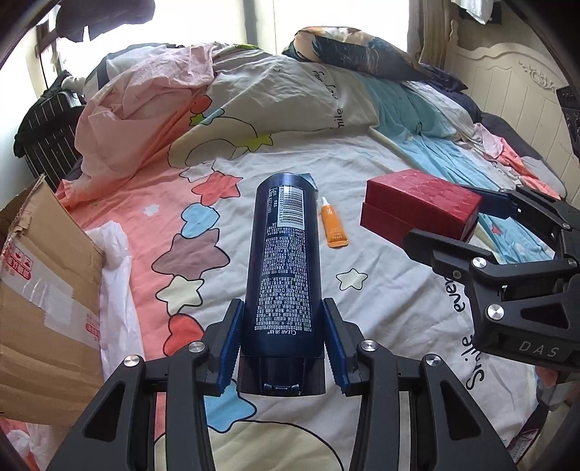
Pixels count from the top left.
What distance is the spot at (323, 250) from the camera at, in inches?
9.8 inches
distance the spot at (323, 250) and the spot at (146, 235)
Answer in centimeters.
24.0 centimeters
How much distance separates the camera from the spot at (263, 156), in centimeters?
36.7 centimeters
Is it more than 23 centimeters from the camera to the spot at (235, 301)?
no
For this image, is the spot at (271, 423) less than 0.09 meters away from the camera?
no
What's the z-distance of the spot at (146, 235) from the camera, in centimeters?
27.4 centimeters
